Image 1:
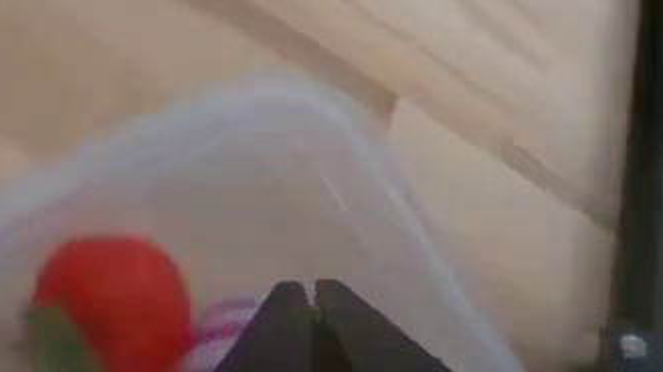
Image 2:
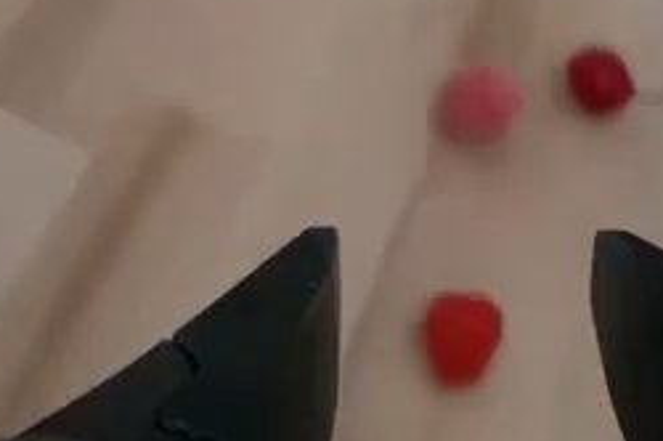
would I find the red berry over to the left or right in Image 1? left
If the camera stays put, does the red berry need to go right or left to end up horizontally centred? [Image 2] left
